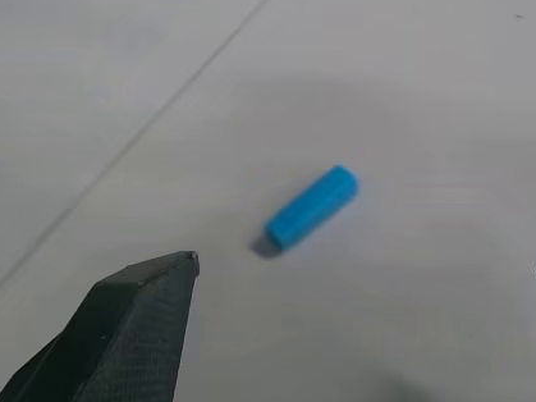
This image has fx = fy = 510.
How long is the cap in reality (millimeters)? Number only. 33
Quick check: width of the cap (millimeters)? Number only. 12
